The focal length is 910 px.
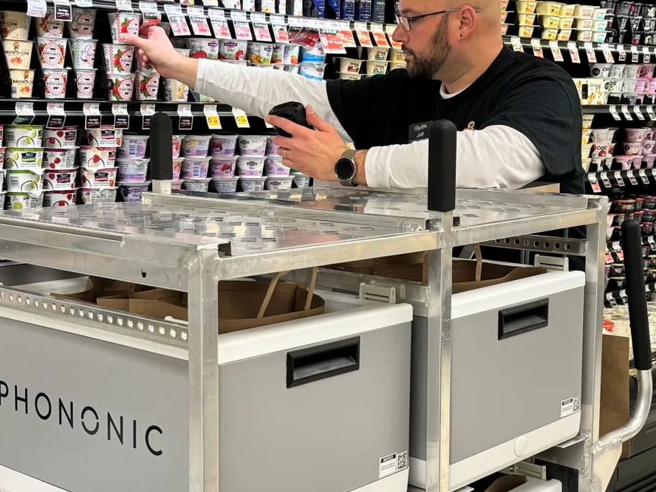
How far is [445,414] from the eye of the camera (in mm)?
1258

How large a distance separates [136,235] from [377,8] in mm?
2672

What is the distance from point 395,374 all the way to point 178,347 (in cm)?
35

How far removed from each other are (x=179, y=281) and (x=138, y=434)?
221mm

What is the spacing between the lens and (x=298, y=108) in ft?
6.00

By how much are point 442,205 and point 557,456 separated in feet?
2.06

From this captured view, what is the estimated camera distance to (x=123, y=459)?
1098 mm

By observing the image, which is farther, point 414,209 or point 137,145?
point 137,145

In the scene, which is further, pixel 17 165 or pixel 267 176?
pixel 267 176

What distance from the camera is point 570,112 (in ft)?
6.64

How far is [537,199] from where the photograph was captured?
163 cm

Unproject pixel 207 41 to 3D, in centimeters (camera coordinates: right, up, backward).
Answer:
(-40, 68, -301)

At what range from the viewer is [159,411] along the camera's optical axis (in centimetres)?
104

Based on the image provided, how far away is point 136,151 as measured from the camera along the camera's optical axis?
9.96 feet

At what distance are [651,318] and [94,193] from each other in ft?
9.12

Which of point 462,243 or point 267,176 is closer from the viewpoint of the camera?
point 462,243

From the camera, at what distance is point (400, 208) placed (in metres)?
1.48

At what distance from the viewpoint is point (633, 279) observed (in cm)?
161

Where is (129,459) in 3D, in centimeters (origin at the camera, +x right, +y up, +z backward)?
(-24, -26, -109)

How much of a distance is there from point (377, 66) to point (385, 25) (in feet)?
0.53

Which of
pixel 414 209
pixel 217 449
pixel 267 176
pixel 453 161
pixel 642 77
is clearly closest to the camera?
pixel 217 449

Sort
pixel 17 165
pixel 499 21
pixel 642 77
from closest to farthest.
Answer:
pixel 499 21 < pixel 17 165 < pixel 642 77

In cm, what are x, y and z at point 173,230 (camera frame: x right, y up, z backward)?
(-20, 2, -116)
